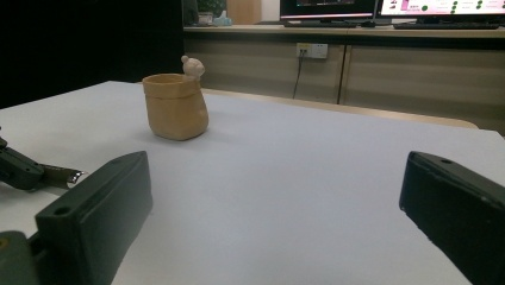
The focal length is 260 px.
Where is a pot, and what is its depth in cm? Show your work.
Location: (176, 107)
Opposite edges: (146, 100), (203, 96)
Size in pixels = √((203 - 146)² + (100 - 96)²) = 57 px
Actual size ≈ 7.5 cm
Depth = focal length · actual size / size in pixels = 260 · 7.5 / 57 = 34.2 cm
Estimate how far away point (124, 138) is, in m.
0.364
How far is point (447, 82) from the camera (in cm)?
127.3
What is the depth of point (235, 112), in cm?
45.3
